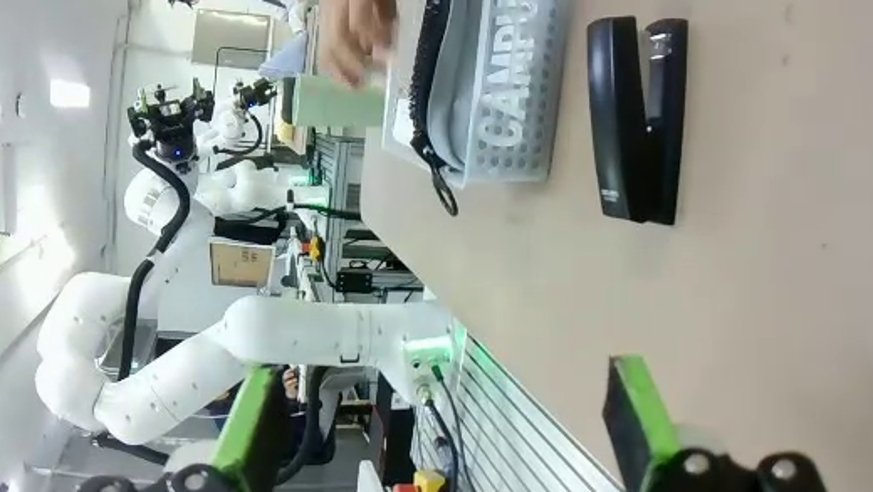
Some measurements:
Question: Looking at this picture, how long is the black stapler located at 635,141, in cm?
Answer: Around 10.2 centimetres, longest side.

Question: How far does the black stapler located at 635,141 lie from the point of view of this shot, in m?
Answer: About 0.317 metres from the camera.

